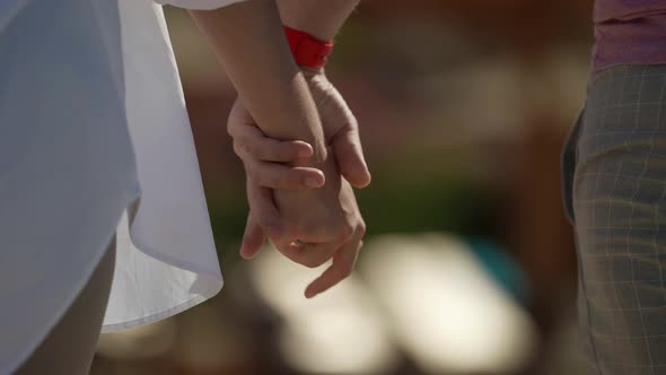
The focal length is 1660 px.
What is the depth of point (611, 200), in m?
1.256
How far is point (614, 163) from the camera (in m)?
1.262
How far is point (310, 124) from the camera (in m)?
1.283
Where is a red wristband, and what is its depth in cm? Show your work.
Location: (307, 49)
Edges: (285, 33), (325, 60)
Span in pixels = √((325 − 285)² + (60 − 33)²) = 48 px
True span ≈ 4.2 cm
Distance = focal length × true span ÷ span in pixels = 1660 × 4.2 ÷ 48 = 145.2 cm
